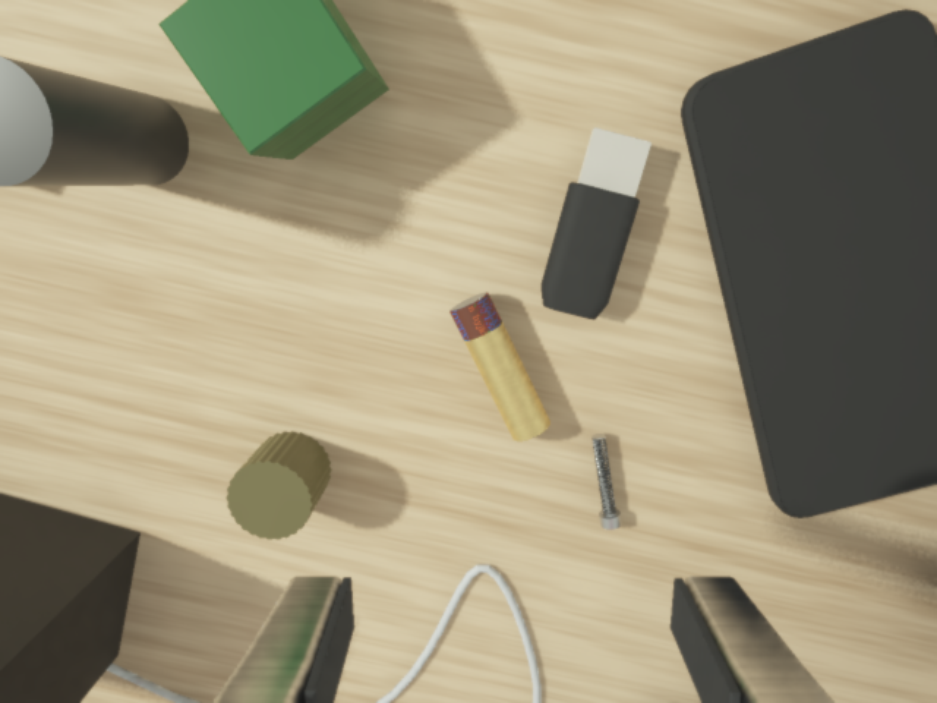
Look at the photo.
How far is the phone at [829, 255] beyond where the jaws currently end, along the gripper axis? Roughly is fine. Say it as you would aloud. Eleven centimetres.
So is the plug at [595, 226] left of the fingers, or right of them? Right.
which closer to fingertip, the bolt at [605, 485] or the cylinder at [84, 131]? The bolt.
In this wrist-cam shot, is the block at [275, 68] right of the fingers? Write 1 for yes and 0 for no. 0
